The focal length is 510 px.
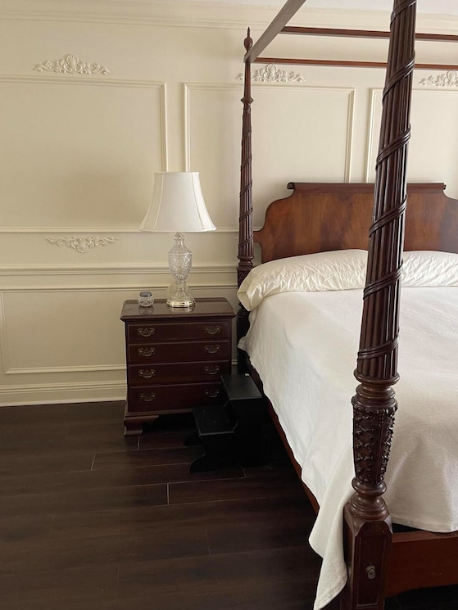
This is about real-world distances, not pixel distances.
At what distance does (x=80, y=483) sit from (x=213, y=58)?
8.28ft

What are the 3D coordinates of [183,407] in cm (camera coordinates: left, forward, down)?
(27, 298, 59)

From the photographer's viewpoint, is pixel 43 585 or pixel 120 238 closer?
pixel 43 585

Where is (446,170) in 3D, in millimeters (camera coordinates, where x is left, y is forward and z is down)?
(-1487, 3450, -920)

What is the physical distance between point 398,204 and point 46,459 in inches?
88.6

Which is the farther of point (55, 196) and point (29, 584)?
point (55, 196)

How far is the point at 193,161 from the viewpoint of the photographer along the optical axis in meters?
3.23

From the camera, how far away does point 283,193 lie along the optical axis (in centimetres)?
334

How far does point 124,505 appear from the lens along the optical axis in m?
2.32

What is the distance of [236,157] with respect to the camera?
10.7ft

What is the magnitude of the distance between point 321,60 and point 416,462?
267 cm

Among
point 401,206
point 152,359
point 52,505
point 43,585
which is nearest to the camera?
point 401,206

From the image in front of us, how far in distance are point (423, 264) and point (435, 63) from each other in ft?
4.53

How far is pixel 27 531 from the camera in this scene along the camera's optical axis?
2150mm

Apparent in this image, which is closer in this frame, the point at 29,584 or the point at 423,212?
the point at 29,584

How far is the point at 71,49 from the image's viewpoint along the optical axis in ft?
9.81

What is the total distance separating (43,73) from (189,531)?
2619 millimetres

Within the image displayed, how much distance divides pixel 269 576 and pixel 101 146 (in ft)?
8.21

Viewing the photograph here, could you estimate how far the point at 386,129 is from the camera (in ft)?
3.97

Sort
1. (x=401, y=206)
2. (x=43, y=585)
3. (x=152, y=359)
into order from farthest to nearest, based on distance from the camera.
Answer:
1. (x=152, y=359)
2. (x=43, y=585)
3. (x=401, y=206)

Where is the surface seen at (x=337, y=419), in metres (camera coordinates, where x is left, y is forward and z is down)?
(-0.35, 1.64, 0.37)

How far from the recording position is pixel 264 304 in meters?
2.91

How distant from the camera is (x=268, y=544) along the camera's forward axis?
207 centimetres
